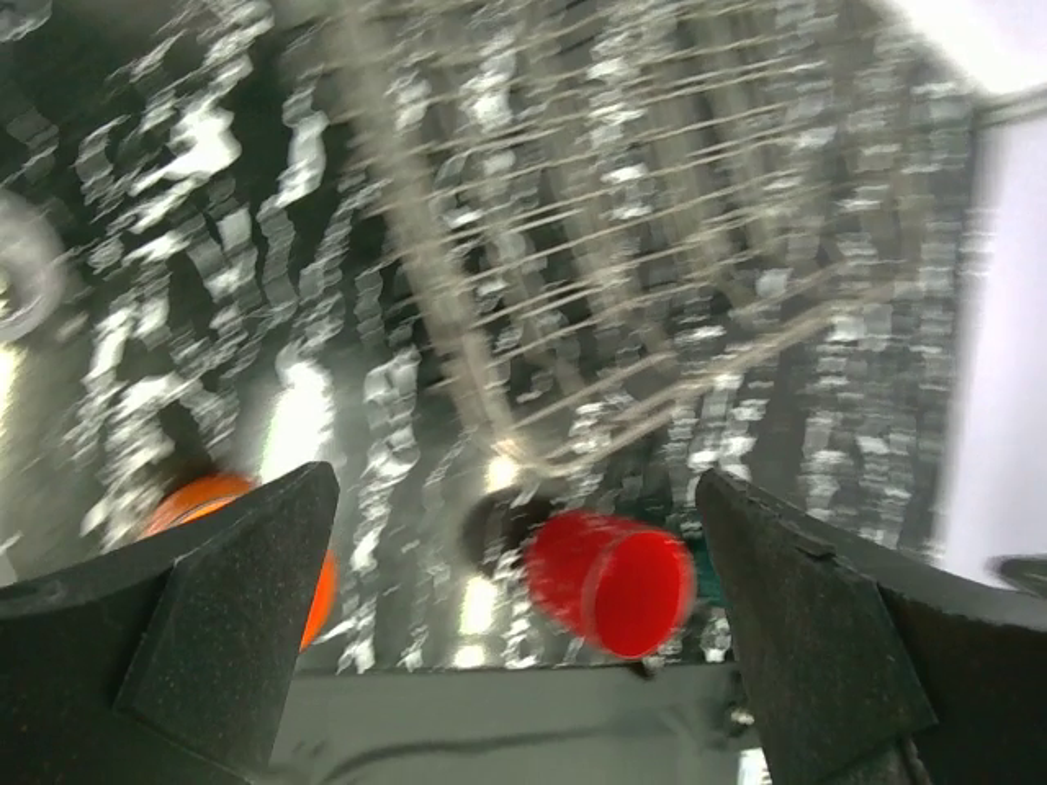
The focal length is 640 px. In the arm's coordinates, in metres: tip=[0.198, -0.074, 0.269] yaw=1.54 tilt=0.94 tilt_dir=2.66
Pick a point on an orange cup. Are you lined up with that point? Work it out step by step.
Orange cup: pixel (208, 494)
Spot straight below the gripper: (293, 410)
Gap right in the image ≈ -0.049 m
Gap up in the image ≈ -0.042 m
Image right, in the arm's axes = (cos(yaw), sin(yaw)) = (cos(1.54), sin(1.54)) = (0.031, 1.000)
Image up, in the arm's axes = (-sin(yaw), cos(yaw)) = (-1.000, 0.031)
Move = gap right · image right + gap up · image up = -0.049 · (0.031, 1.000) + (-0.042) · (-1.000, 0.031) = (0.040, -0.050) m
Goal = tip + move = (0.198, -0.074) + (0.040, -0.050) = (0.238, -0.124) m
Distance to move = √(0.040² + (-0.050)²) = 0.064 m
Lined up (within 0.02 m)? 0.064 ≥ 0.02, so no
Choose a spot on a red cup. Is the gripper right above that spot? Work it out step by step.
Red cup: pixel (642, 597)
Spot straight below the gripper: (293, 410)
Gap right in the image ≈ 0.230 m
Gap up in the image ≈ -0.139 m
Image right, in the arm's axes = (cos(yaw), sin(yaw)) = (cos(1.54), sin(1.54)) = (0.031, 1.000)
Image up, in the arm's axes = (-sin(yaw), cos(yaw)) = (-1.000, 0.031)
Move = gap right · image right + gap up · image up = 0.230 · (0.031, 1.000) + (-0.139) · (-1.000, 0.031) = (0.146, 0.226) m
Goal = tip + move = (0.198, -0.074) + (0.146, 0.226) = (0.344, 0.152) m
Distance to move = √(0.146² + 0.226²) = 0.269 m
Lined up (within 0.02 m)? 0.269 ≥ 0.02, so no
